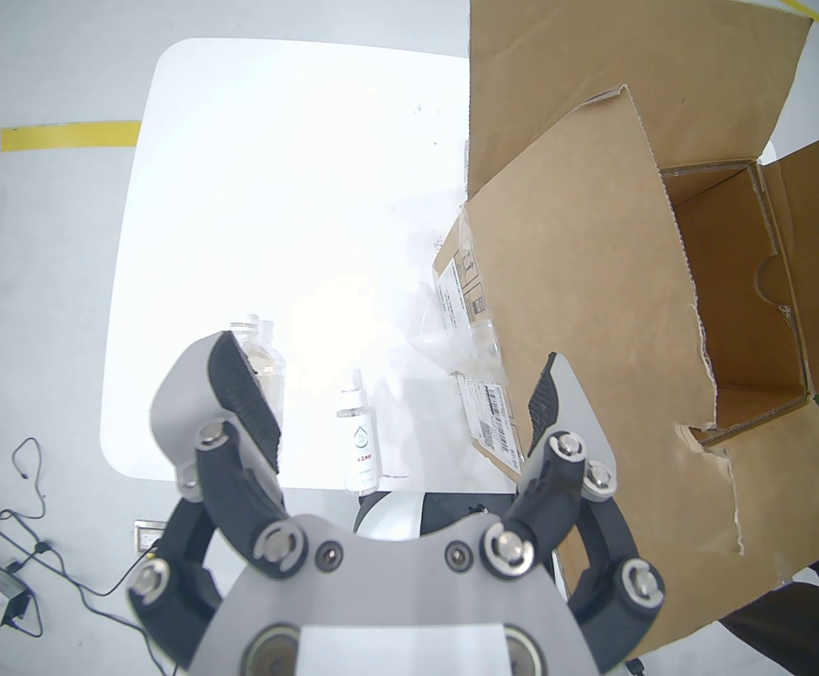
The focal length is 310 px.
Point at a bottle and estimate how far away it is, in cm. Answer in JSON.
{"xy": [356, 430], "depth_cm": 33.6}
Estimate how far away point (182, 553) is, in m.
0.069
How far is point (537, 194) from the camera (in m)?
0.186
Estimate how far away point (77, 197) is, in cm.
94.7
